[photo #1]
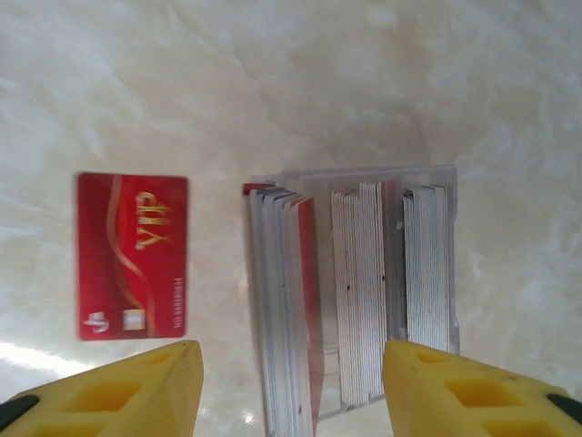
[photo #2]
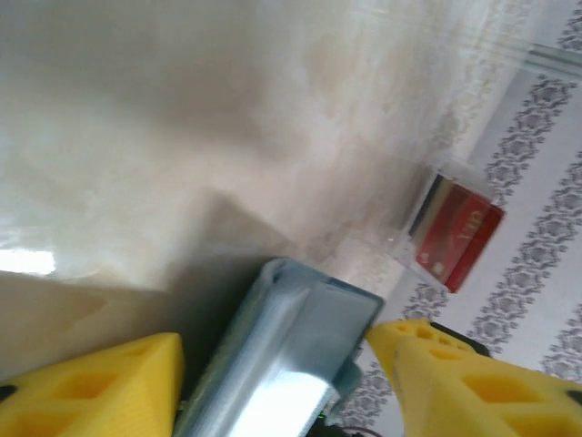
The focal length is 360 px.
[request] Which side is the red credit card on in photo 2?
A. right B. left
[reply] A. right
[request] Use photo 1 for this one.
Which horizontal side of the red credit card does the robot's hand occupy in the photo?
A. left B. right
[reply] B. right
